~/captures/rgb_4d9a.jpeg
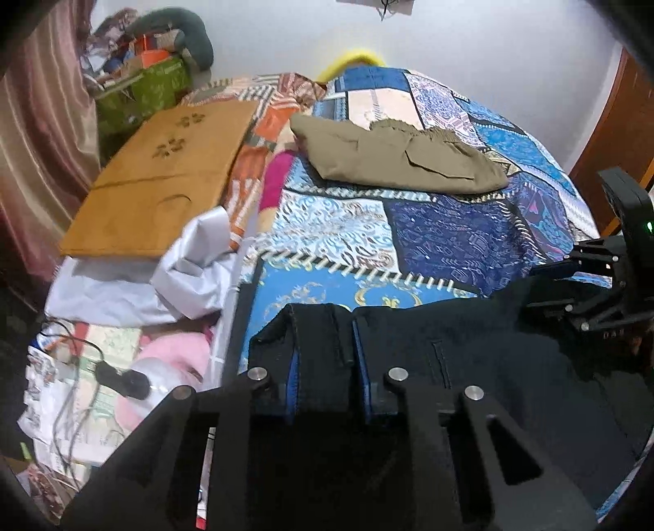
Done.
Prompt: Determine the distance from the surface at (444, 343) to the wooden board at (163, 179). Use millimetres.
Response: ~454 millimeters.

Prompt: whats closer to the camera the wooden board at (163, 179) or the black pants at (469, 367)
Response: The black pants.

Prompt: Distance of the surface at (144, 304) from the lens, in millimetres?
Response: ~292 millimeters.

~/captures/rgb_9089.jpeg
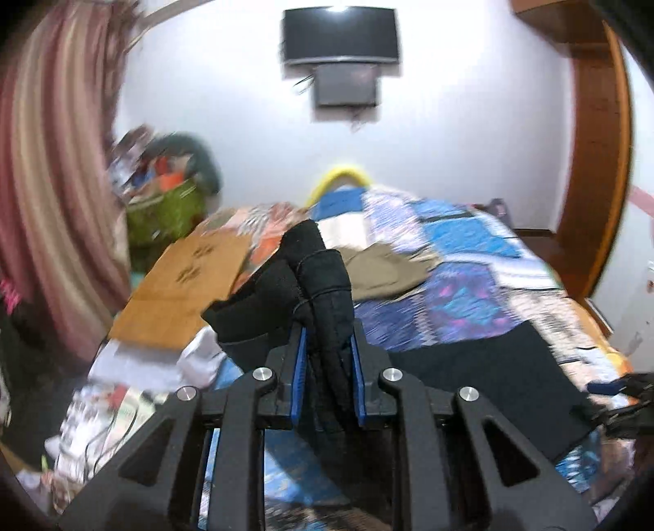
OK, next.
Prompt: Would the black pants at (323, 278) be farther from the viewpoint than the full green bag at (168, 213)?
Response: No.

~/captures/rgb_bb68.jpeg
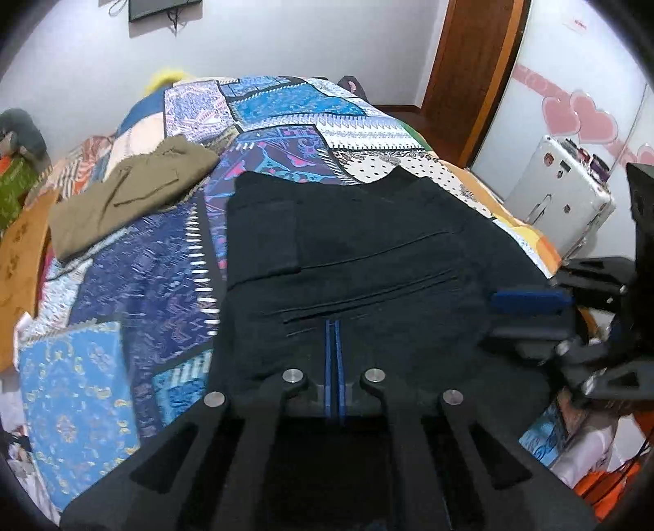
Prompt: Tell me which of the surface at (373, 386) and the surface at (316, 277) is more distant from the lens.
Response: The surface at (316, 277).

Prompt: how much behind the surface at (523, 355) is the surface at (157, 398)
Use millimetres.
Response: ~47 millimeters.

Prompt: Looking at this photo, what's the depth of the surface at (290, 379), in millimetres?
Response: ~80 millimeters.

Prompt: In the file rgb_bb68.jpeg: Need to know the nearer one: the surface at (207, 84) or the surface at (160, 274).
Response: The surface at (160, 274).

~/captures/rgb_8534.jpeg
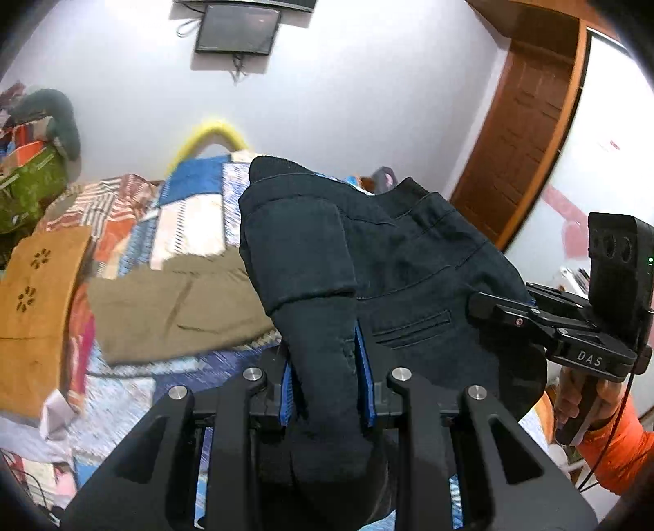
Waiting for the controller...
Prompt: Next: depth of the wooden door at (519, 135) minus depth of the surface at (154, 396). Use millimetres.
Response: ~1200 millimeters.

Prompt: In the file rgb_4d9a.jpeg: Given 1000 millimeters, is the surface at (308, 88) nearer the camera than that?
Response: Yes.

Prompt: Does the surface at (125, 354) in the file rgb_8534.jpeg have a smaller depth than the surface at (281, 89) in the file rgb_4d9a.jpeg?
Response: Yes.

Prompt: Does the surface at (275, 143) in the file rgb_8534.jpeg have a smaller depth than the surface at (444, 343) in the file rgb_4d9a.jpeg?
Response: No.

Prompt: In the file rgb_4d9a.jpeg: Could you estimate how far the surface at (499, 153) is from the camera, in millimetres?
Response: ~413 millimeters.

